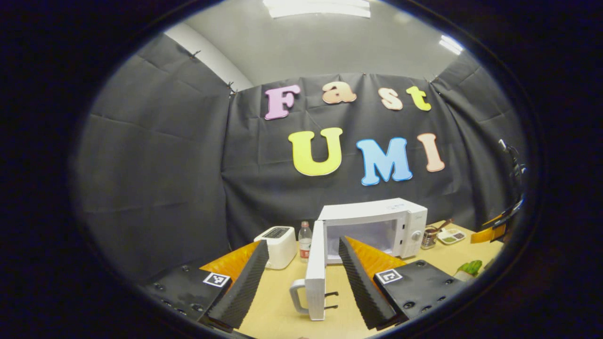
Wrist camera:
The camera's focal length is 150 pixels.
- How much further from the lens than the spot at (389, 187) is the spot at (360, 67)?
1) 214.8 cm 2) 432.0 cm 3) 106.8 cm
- 3
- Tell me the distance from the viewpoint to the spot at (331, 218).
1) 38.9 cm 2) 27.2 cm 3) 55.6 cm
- 3
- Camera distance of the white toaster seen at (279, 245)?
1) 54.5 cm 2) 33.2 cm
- 1
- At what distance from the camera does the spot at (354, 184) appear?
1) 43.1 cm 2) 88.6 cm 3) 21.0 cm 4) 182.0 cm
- 2
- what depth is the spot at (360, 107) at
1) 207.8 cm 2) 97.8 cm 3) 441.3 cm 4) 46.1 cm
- 2
